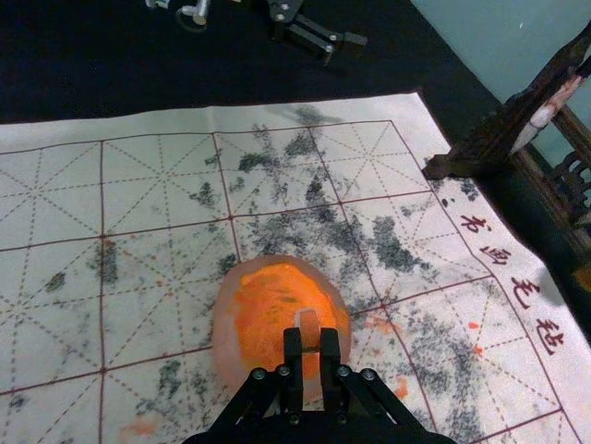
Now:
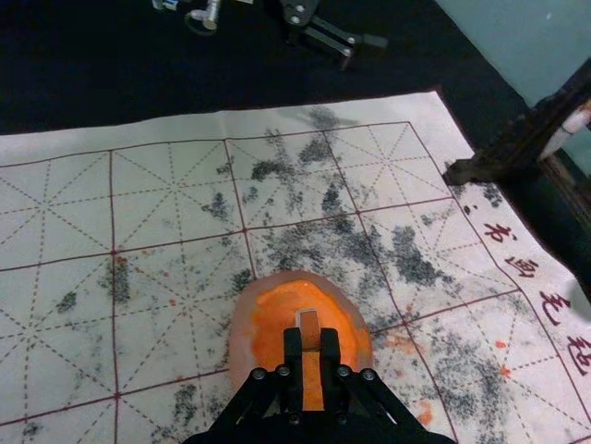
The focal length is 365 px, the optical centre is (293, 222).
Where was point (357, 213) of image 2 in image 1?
[340, 203]
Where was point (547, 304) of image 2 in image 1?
[518, 289]
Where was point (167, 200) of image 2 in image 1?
[156, 188]
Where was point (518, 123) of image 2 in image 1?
[490, 119]
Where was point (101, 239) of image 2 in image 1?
[90, 223]
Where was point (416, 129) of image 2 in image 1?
[398, 127]
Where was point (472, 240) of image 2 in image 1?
[449, 231]
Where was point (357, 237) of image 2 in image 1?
[339, 226]
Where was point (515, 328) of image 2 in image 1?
[487, 311]
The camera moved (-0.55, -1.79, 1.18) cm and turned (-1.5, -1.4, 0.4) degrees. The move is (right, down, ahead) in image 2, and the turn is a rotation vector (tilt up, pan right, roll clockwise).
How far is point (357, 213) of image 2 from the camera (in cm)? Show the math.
Match in image 1: (340, 203)
Lens distortion: small
With the camera's turn undone = (340, 203) rotated by (1.5, 1.4, -0.4) degrees = (349, 193)
Disparity in y = 193 − 213 = -20 px
Pixels from centre = 193 − 222 = -29 px
Depth = (focal length × move down − pixels from centre × move ahead) / disparity = (365 × (-1.79) − (-29) × 1.18) / (-20) = (-653.35 − (-34.22)) / (-20) = -619.13 / (-20) = 31.0 cm
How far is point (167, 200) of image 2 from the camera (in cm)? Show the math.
Match in image 1: (156, 188)
Lens distortion: small
With the camera's turn undone = (156, 188) rotated by (1.5, 1.4, -0.4) degrees = (165, 180)
Disparity in y = 180 − 200 = -20 px
Pixels from centre = 180 − 222 = -42 px
Depth = (focal length × move down − pixels from centre × move ahead) / disparity = (365 × (-1.79) − (-42) × 1.18) / (-20) = (-653.35 − (-49.56)) / (-20) = -603.79 / (-20) = 30.2 cm
